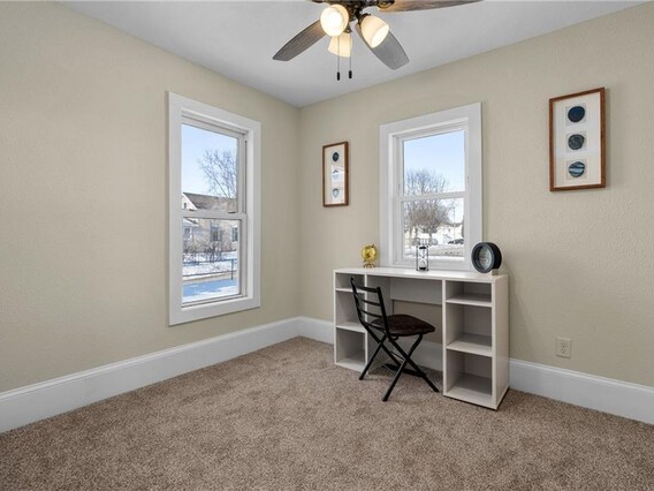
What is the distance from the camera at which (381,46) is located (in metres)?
2.02

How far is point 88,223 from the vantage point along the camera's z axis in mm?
2369

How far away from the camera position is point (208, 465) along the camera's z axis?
1716mm

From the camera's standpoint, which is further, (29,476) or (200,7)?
(200,7)

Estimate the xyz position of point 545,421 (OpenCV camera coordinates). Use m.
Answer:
(1.34, 1.07, 2.03)

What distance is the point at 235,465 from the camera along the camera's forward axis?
1.71 m

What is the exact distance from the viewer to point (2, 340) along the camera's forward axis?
2.05m

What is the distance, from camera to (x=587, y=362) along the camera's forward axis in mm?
2234

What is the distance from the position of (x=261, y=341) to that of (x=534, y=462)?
98.5 inches

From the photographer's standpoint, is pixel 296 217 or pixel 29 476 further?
pixel 296 217

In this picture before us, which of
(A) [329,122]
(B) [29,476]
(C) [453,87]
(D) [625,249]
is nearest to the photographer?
(B) [29,476]

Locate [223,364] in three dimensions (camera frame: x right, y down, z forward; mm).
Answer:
(-911, 1061, 3071)

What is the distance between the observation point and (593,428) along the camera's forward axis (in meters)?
1.95

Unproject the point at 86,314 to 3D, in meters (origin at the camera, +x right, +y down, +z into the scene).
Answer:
(-1.62, 0.46, 2.37)

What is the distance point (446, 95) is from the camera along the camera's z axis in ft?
9.37

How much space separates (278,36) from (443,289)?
2.20m

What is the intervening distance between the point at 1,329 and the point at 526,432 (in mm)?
3085

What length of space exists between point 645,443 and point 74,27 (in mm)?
4246

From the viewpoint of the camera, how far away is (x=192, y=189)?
3064 mm

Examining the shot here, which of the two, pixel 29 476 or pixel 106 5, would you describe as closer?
pixel 29 476

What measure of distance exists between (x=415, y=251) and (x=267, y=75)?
2.12m

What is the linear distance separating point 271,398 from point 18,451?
52.8 inches

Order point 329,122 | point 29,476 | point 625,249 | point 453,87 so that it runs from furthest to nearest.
point 329,122 → point 453,87 → point 625,249 → point 29,476
